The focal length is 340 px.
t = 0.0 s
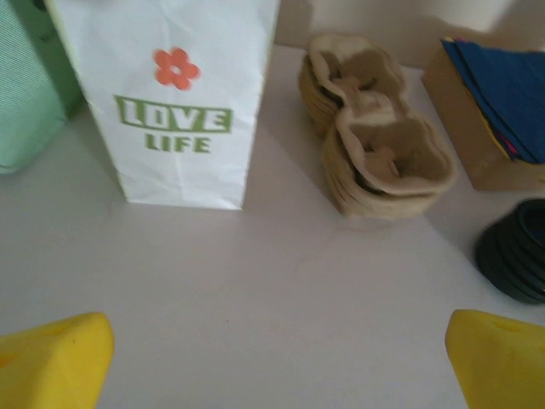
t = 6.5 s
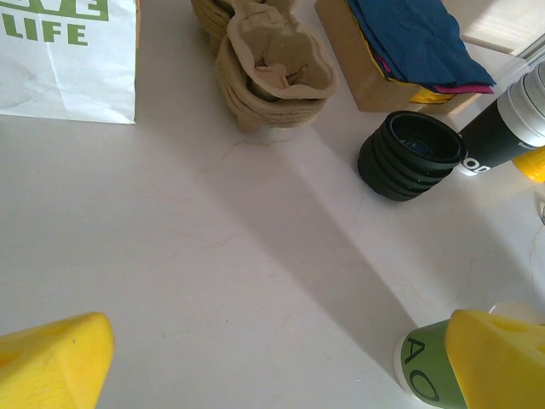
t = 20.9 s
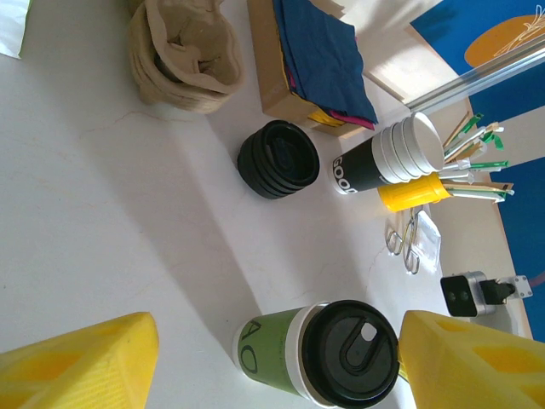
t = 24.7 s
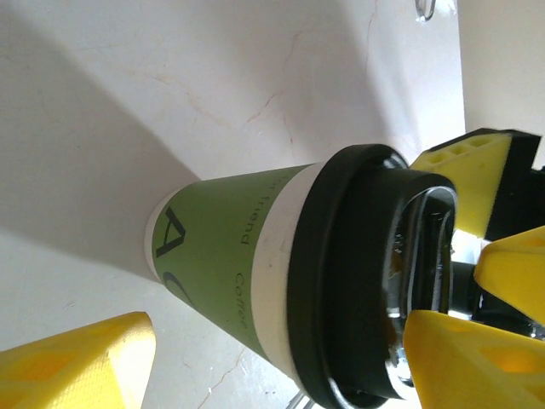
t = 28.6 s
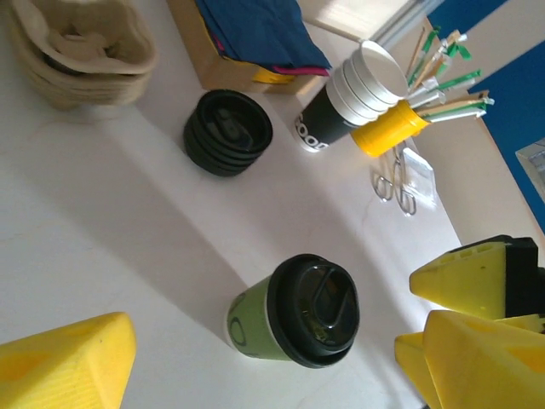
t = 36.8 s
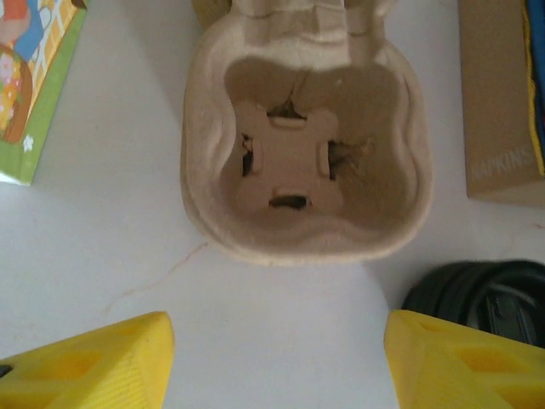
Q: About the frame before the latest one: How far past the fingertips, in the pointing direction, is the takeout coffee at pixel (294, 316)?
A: 11.2 cm forward.
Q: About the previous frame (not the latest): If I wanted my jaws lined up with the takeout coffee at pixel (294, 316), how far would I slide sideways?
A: Something like 1.3 cm right.
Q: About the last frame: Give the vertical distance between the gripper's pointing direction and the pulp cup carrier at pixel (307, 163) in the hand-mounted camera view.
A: Just 1.4 cm up.
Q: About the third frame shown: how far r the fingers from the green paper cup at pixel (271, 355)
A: About 22.7 cm.
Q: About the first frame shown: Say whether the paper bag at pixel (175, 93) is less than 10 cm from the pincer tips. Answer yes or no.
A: no
